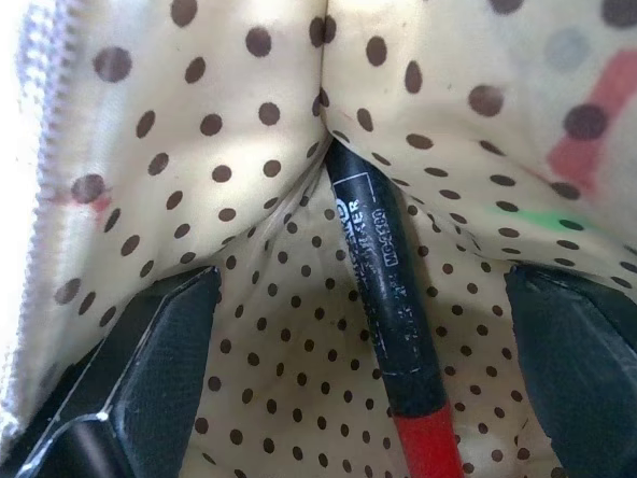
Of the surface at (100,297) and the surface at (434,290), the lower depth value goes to the surface at (100,297).
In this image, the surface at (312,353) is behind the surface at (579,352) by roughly 54 mm.
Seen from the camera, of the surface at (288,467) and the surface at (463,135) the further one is the surface at (288,467).
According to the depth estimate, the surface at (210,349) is 108 mm from the camera.
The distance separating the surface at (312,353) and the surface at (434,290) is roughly 41 mm.
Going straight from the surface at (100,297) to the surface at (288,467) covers 80 mm.
